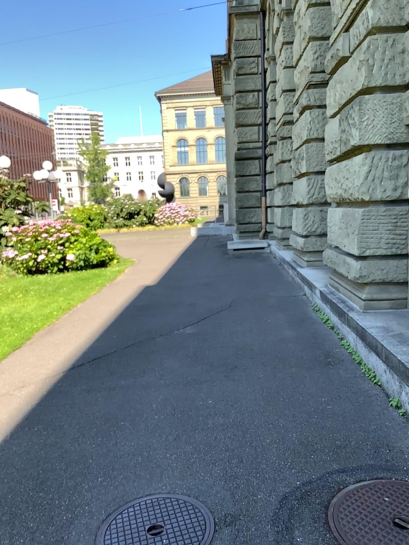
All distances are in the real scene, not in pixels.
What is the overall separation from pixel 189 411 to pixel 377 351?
1.58 meters

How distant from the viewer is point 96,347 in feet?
16.2

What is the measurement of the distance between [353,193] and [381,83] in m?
1.04

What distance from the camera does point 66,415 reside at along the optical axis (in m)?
3.35

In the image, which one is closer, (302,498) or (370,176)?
(302,498)

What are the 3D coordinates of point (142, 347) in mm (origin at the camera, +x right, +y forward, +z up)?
(-643, 4828, -851)

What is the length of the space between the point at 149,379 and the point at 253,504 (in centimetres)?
187

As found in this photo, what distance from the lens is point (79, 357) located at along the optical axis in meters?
4.65

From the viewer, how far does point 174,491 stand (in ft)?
7.92

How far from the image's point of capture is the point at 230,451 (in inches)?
108

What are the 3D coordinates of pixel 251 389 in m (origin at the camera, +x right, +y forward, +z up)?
(0.38, 3.63, -0.98)

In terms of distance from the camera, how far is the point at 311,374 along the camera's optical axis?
3.84 meters

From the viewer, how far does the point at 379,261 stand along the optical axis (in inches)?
170

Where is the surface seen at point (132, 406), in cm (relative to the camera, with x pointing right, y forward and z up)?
(-54, 344, -106)

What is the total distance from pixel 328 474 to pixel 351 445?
1.19 ft

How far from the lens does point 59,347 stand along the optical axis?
4941 millimetres

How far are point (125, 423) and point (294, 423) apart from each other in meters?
1.15

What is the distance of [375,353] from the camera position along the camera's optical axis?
3.71m

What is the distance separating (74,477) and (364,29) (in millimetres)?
4515

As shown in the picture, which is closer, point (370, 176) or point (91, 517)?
point (91, 517)
